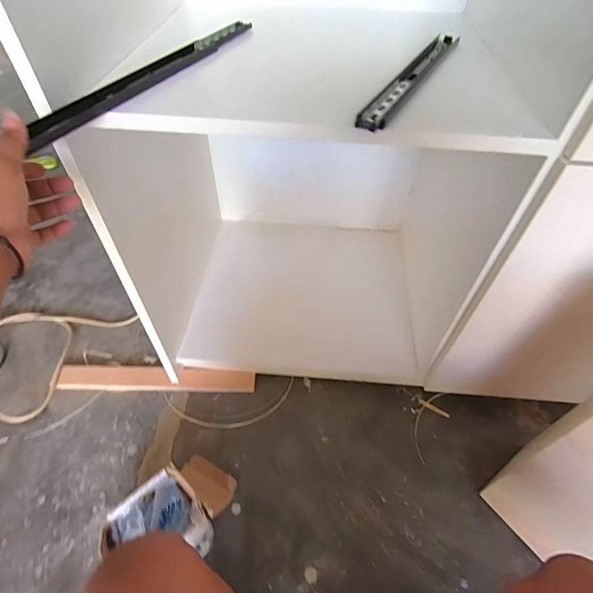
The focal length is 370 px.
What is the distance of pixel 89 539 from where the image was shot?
2.256ft

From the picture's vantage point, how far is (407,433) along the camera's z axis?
820mm

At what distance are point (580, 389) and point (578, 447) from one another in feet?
1.018

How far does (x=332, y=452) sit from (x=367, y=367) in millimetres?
207

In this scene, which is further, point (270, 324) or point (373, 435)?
point (270, 324)

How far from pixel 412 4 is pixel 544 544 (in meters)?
1.128

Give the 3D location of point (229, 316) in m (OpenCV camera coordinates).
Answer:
(-0.169, 0.051, 0.940)

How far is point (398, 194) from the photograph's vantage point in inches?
41.13

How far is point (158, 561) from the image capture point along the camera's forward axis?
315 millimetres

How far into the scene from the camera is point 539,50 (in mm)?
475

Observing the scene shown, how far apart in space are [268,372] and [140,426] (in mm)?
306

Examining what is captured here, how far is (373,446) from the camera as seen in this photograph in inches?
31.66

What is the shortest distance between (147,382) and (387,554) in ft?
2.018

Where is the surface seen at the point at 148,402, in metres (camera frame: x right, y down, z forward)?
(-0.338, 0.242, 0.848)

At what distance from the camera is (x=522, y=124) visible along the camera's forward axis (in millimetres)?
458

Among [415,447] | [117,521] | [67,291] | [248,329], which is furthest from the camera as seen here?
[67,291]

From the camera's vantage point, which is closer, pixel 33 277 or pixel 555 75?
pixel 555 75

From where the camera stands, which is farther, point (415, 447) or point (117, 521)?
point (415, 447)

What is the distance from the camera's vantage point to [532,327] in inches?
28.55

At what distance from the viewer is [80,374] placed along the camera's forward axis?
877mm

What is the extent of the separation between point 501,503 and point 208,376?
0.657 m

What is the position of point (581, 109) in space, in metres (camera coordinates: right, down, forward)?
(0.292, -0.192, 0.381)

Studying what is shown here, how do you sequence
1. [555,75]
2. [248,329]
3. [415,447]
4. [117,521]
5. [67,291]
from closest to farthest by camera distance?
[555,75], [117,521], [415,447], [248,329], [67,291]
